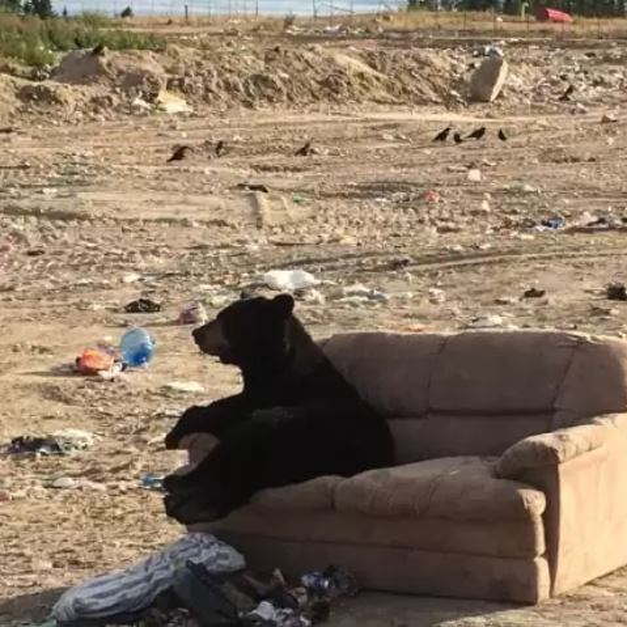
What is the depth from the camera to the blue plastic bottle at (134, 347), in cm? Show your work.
Edge pixels: (137, 327), (137, 368)
Actual size across the view ≈ 30.0 cm
Size in the image = 368 − 327 = 41 px
Focal length ≈ 1800 px
Distance = focal length × actual size / size in the image = 1800 × 30.0 / 41 = 1317.1 cm
